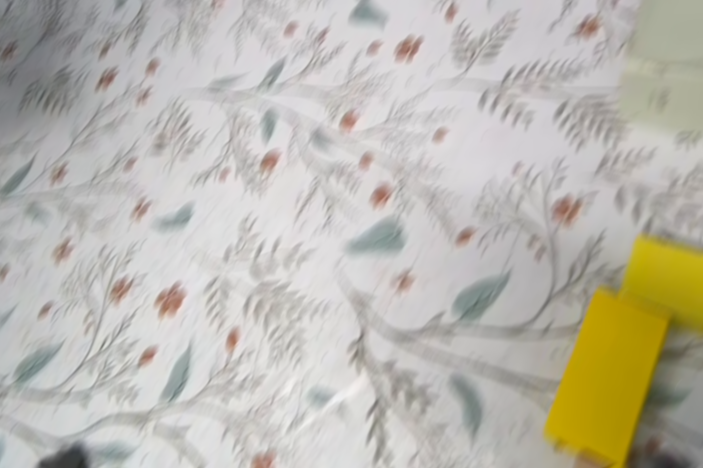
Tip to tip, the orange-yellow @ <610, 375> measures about 61mm.
